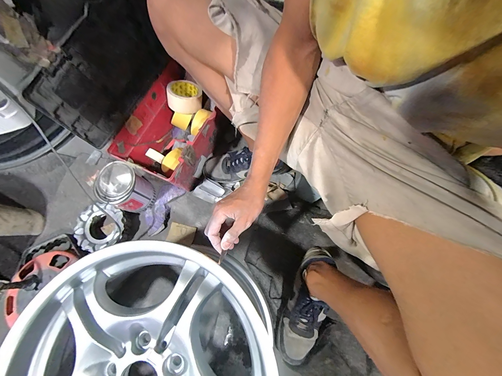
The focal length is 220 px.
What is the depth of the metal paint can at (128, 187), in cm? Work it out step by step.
Endpoints: (102, 167), (150, 206)
Real span ≈ 17.3 cm
Span in pixels = √((150 - 102)² + (206 - 167)²) = 62 px
Distance from the camera = focal length · real span / span in pixels = 220 · 17.3 / 62 = 61.4 cm
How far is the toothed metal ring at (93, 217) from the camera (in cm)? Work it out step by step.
Endpoints: (73, 229), (124, 229)
Real span ≈ 14.6 cm
Span in pixels = 124 - 73 = 51 px
Distance from the camera = focal length · real span / span in pixels = 220 · 14.6 / 51 = 63.0 cm
